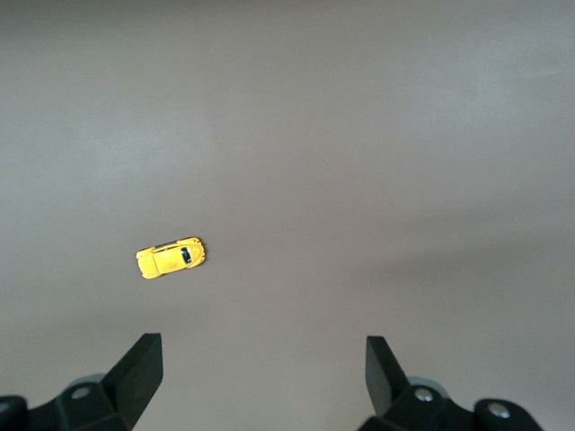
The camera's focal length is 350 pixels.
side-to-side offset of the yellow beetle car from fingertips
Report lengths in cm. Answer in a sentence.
Centering the tool tip on the yellow beetle car calls for a sideways translation of 17.0 centimetres left.
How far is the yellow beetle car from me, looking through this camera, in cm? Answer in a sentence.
Relative to the camera, the yellow beetle car sits at a depth of 52.7 centimetres.
